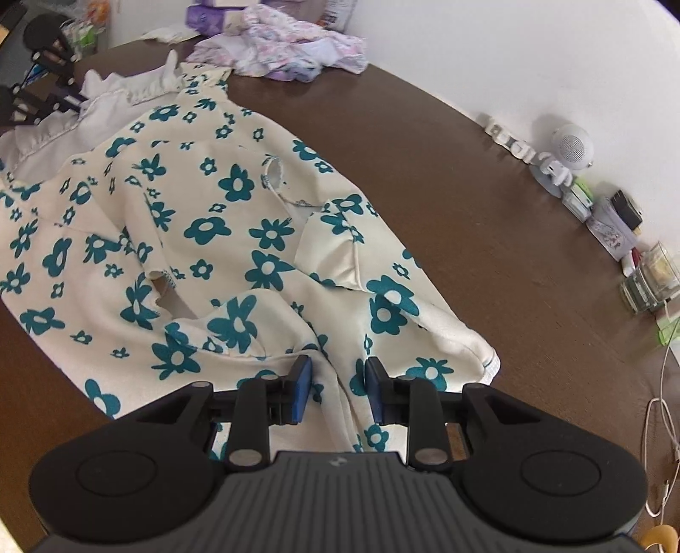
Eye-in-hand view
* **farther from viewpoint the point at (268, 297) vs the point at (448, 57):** The point at (448, 57).
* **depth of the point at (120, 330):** 0.138 m.
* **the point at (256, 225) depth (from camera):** 0.197 m.
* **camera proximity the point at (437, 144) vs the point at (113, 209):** The point at (113, 209).
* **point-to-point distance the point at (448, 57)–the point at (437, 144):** 0.272 m.
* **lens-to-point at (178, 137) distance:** 0.226 m.
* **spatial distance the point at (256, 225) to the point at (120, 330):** 0.106 m.
